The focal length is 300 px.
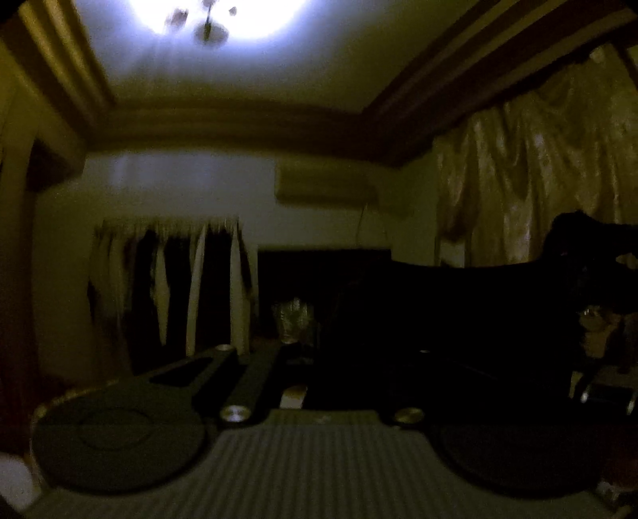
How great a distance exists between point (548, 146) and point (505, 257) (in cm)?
78.6

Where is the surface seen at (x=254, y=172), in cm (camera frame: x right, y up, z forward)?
(-61.5, 78.1, 249.6)

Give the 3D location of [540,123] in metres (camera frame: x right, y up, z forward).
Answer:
(1.395, 0.871, 1.355)

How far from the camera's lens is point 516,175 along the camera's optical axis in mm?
1584

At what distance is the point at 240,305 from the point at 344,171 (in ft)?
5.215

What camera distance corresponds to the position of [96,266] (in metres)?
1.916

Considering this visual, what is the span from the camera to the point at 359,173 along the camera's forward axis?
9.241 feet

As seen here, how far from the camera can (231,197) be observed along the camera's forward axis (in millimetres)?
2389

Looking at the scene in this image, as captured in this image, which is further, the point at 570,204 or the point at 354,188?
the point at 354,188

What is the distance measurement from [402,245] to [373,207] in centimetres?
47.3

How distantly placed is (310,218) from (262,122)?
96.0 cm

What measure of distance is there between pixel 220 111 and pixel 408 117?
1.617 metres

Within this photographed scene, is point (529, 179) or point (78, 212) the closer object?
point (529, 179)

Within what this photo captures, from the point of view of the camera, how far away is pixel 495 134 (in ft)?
5.637

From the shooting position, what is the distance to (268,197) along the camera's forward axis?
98.22 inches

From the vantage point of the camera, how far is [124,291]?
6.377 feet

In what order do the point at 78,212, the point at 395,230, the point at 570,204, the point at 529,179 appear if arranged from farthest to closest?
the point at 395,230, the point at 78,212, the point at 529,179, the point at 570,204

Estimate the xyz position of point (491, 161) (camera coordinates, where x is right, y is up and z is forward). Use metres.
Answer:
(1.205, 0.707, 1.775)

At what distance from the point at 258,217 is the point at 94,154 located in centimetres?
177.2

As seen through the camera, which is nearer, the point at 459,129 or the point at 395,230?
the point at 459,129

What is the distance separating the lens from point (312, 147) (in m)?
2.599

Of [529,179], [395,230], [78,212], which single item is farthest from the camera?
[395,230]

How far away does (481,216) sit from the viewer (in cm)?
188.7
